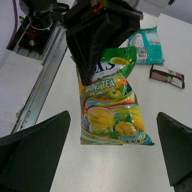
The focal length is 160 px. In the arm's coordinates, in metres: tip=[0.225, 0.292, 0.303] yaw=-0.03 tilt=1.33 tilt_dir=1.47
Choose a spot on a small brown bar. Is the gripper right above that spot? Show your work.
Small brown bar: at (167, 76)
Spot straight below the gripper: (96, 137)
Error right in the picture ≈ 0.243 m
Error up in the picture ≈ 0.245 m
Picture right, in the arm's axes = (cos(yaw), sin(yaw)) = (cos(-0.03), sin(-0.03)) = (1.000, -0.030)
Picture up, in the arm's axes = (-sin(yaw), cos(yaw)) = (0.030, 1.000)
Move = error right × picture right + error up × picture up = 0.243 × (1.000, -0.030) + 0.245 × (0.030, 1.000) = (0.250, 0.238) m
New position = tip + move = (0.225, 0.292) + (0.250, 0.238) = (0.475, 0.530) m
Distance to move = √(0.250² + 0.238²) = 0.345 m
Lined up (within 0.02 m)? 0.345 ≥ 0.02, so no
